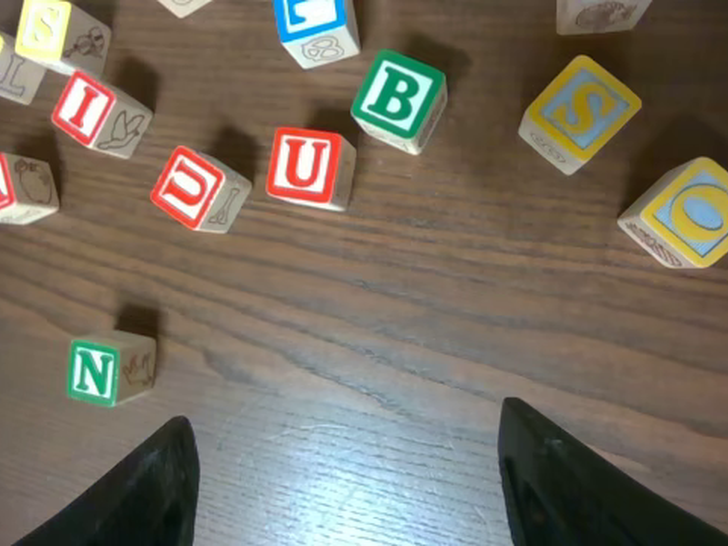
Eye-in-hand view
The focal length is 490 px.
(1) Someone meant to say 'the right one' of the yellow cube seen at (586, 105) and the red-lettered wooden cube seen at (202, 191), as the camera sees them, but said 'the left one' by mistake. Which did they intend, the red-lettered wooden cube seen at (202, 191) or the yellow cube seen at (586, 105)?
(a) the red-lettered wooden cube
(b) the yellow cube
Solution: (b)
(2) If the photo were cut vertically halfway between the red-lettered wooden cube seen at (202, 191) and the yellow cube seen at (586, 105), would the red-lettered wooden cube seen at (202, 191) be on the right or left piece?
(a) left
(b) right
Solution: (a)
(3) Suppose a haze effect is added that grows stronger toward the bottom of the picture; which of the red-lettered wooden cube seen at (202, 191) or the yellow cube seen at (586, 105) looks hazier?
(a) the red-lettered wooden cube
(b) the yellow cube
Solution: (a)
